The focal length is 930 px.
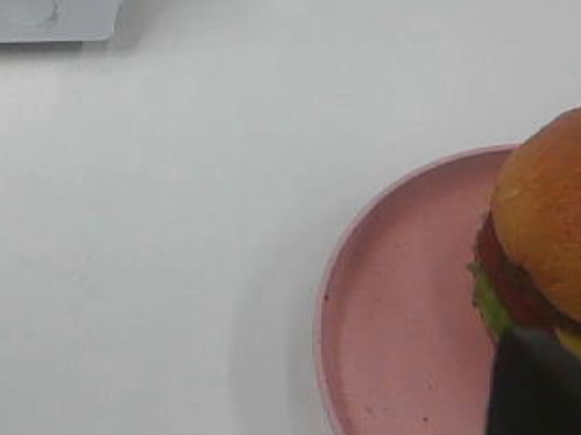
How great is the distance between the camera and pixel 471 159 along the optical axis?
44.4 centimetres

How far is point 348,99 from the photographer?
0.496 m

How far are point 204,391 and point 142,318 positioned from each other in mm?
45

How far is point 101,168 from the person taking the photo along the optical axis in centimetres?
46.6

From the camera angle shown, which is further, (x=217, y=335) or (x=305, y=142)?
(x=305, y=142)

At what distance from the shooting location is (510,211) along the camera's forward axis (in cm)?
34.9

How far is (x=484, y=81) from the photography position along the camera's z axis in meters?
0.504

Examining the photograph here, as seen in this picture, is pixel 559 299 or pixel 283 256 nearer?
pixel 559 299

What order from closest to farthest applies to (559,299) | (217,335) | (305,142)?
(559,299), (217,335), (305,142)

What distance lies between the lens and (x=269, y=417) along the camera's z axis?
1.257 ft

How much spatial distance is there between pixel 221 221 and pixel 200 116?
72 mm

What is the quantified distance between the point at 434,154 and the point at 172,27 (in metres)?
0.172

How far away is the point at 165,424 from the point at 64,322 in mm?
68

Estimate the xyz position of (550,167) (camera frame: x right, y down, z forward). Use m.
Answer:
(0.093, -0.018, 0.342)

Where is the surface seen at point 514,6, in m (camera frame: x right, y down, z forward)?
(0.129, -0.122, 0.542)

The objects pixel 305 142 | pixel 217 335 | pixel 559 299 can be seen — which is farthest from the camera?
pixel 305 142

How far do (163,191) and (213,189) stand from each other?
2.5 centimetres

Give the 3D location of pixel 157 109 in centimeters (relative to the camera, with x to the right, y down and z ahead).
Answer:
(-7.1, -5.8, 49.2)

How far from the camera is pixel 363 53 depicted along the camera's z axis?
518 millimetres

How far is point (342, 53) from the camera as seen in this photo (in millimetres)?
519

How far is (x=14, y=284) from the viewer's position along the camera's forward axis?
1.385 ft

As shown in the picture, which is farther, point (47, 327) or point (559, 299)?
point (47, 327)

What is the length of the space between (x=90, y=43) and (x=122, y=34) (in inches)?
0.76
